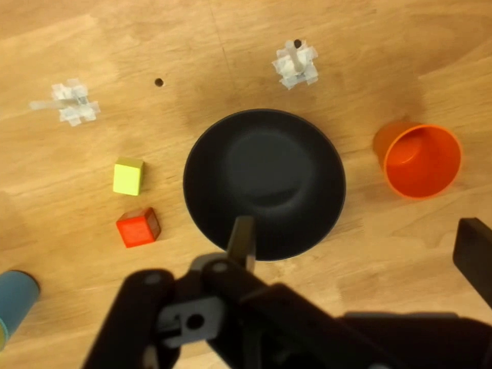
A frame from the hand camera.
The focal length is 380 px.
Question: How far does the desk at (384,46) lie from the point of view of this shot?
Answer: 40.9 cm

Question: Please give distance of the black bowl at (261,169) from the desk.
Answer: 19.4 cm

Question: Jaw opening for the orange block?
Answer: 4.5 cm

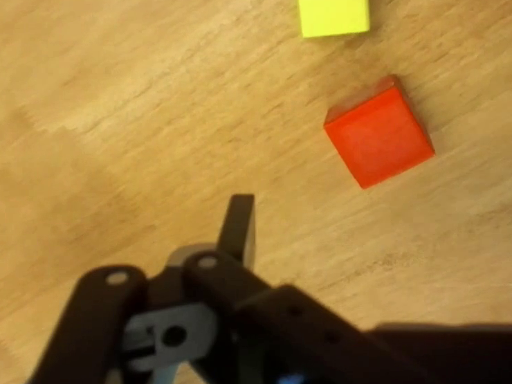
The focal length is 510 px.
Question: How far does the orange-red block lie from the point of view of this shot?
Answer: 22.1 cm

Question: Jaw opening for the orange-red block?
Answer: 3.7 cm

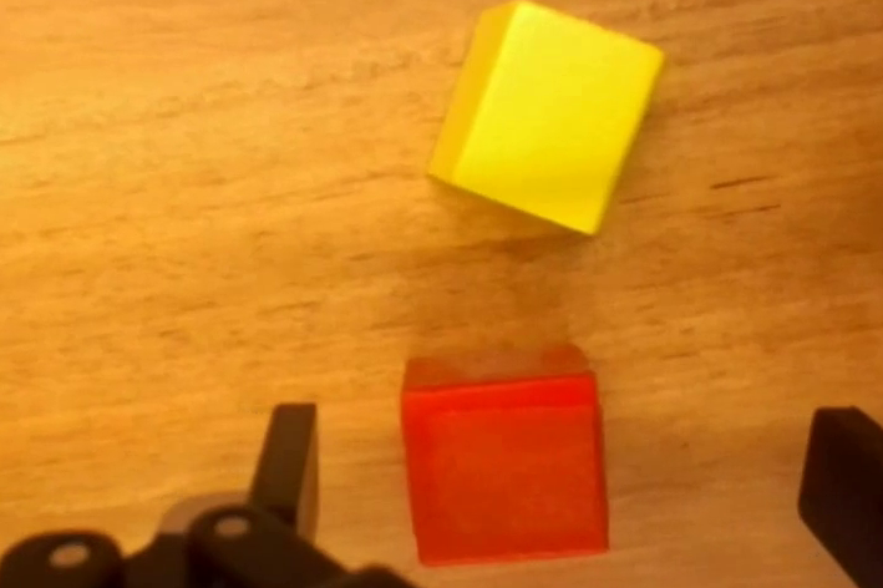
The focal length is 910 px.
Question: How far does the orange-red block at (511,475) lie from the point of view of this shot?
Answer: 17.2 cm

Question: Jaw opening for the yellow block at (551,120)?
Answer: 3.5 cm

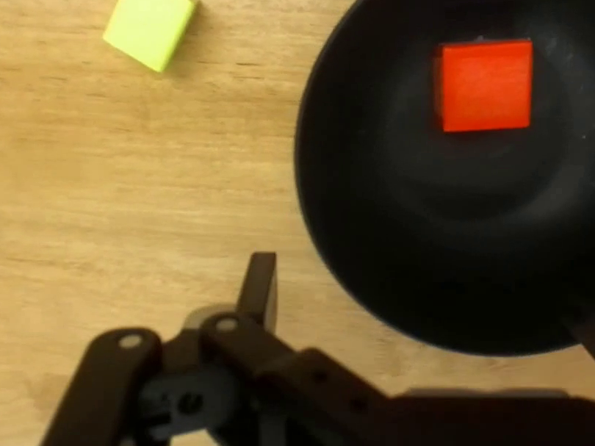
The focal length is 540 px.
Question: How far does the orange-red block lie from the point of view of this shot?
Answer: 23.1 cm

